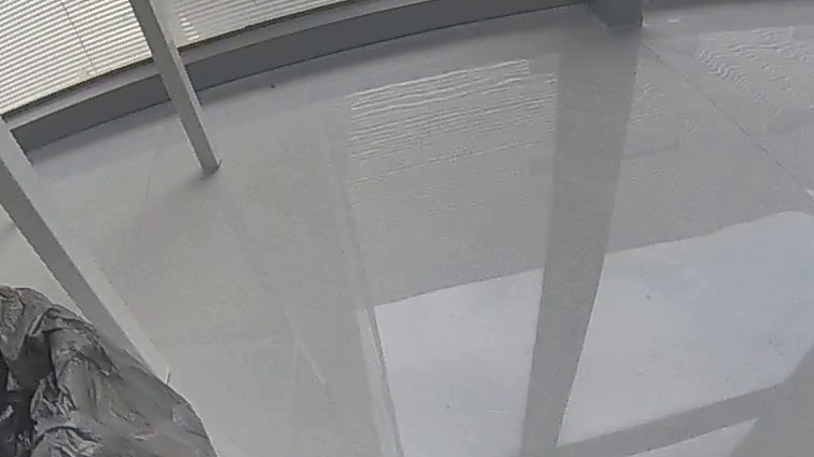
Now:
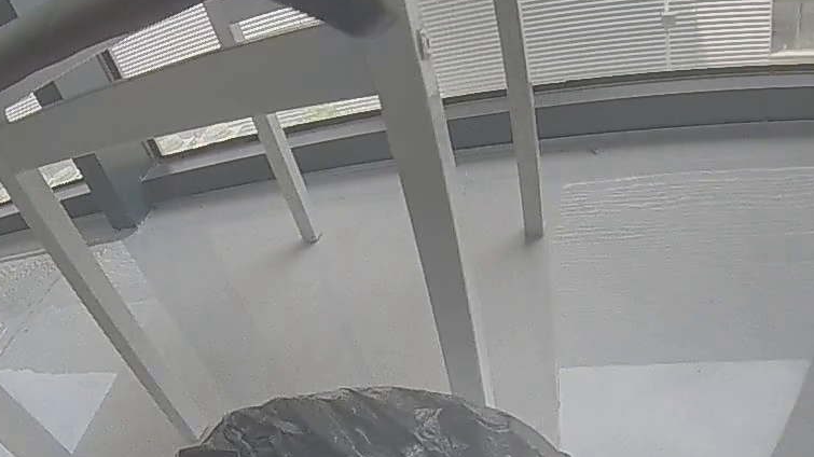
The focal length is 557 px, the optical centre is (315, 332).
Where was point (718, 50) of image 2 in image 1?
out of view
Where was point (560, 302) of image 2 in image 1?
[229, 222]
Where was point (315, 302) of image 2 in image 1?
[26, 270]
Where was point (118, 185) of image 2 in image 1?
out of view
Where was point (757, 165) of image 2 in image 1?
[420, 71]
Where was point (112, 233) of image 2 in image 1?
out of view
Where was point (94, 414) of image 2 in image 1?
out of view
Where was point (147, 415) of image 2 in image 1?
out of view
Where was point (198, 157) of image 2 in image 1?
out of view
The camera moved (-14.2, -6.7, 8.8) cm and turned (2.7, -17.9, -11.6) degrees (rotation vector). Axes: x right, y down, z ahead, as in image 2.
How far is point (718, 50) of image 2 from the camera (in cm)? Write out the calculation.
Same point in image 1: out of view, so can't triangulate
Estimated depth ≈ 71.6 cm
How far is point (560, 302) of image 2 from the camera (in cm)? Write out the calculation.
Same point in image 1: (229, 222)
Lens distortion: too large to triangulate
Estimated depth ≈ 59.3 cm
